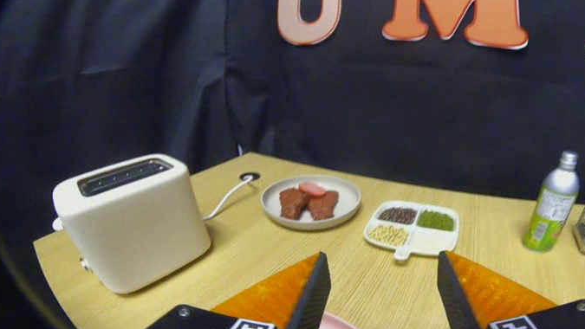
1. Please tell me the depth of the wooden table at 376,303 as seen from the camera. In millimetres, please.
about 312 millimetres
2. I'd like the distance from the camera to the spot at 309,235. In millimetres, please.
about 493 millimetres
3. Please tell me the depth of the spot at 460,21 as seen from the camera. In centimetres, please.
about 50.9 centimetres
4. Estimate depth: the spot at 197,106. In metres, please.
about 1.115 metres
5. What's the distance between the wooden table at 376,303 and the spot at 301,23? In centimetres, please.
about 92.3 centimetres
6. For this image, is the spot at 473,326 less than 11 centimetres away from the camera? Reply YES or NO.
YES
